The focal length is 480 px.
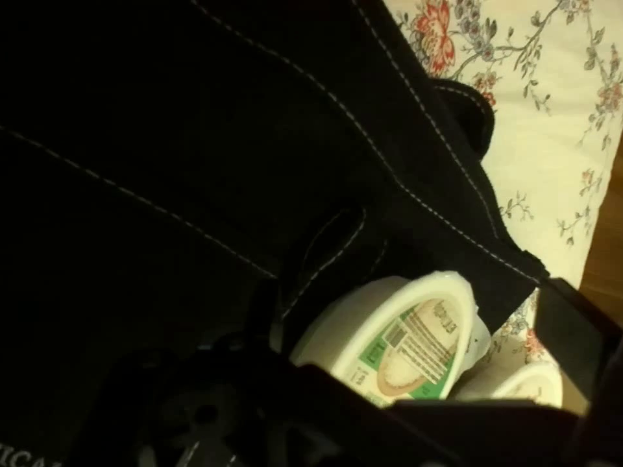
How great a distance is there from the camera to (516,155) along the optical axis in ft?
0.920

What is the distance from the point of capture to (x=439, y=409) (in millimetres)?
92

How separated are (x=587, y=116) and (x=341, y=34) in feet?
0.678

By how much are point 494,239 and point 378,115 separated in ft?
0.355

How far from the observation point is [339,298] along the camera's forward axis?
0.214m

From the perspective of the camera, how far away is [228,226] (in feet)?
0.627

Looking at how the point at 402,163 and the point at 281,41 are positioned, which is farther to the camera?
the point at 402,163

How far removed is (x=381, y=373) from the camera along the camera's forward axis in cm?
21.6

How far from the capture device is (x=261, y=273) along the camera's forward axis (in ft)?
0.671

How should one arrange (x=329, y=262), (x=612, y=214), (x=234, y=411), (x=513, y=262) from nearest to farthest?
(x=234, y=411) → (x=329, y=262) → (x=513, y=262) → (x=612, y=214)

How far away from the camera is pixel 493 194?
0.253 metres

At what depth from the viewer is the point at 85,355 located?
0.572ft

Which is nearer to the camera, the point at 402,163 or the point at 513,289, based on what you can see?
the point at 402,163

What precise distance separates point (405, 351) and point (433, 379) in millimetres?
35

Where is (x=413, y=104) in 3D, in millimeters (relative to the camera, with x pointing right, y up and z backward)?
(44, 56, -205)

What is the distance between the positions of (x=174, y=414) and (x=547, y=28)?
285 millimetres

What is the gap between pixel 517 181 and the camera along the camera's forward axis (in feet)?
0.937

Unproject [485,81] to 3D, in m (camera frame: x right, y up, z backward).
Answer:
(0.095, 0.083, -0.258)

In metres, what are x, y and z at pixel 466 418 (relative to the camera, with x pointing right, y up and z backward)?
(0.029, -0.035, -0.090)

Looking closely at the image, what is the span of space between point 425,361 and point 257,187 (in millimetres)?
122

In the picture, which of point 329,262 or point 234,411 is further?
point 329,262

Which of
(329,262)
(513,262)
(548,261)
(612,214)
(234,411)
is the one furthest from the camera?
(612,214)

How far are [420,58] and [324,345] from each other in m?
0.147
